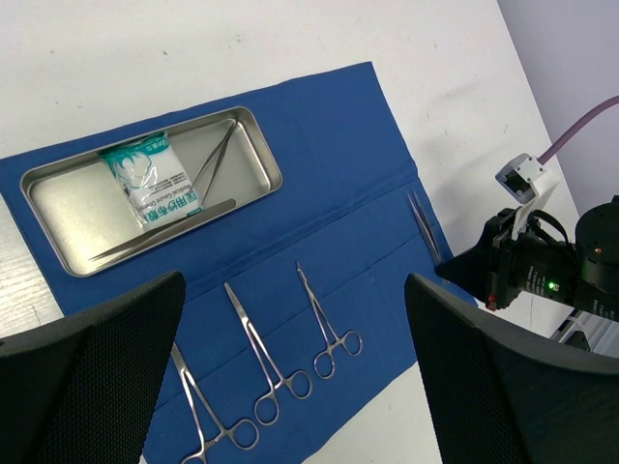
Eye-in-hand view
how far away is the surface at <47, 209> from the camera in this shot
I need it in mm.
297
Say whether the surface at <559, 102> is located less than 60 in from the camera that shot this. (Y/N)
Y.
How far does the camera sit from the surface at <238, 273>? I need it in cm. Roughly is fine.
37
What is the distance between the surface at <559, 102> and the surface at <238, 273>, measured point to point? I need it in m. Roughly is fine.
0.67
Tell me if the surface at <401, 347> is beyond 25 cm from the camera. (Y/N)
Y.
